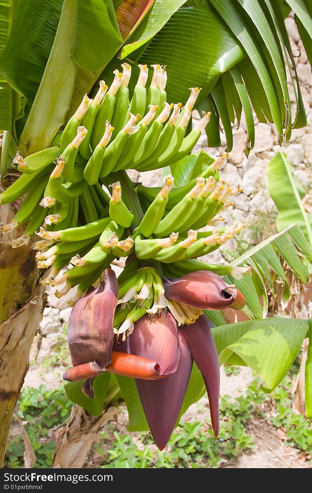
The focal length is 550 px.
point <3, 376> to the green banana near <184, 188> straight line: 0.461 metres.
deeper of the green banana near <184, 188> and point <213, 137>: Point <213, 137>.
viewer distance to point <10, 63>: 0.717 metres.
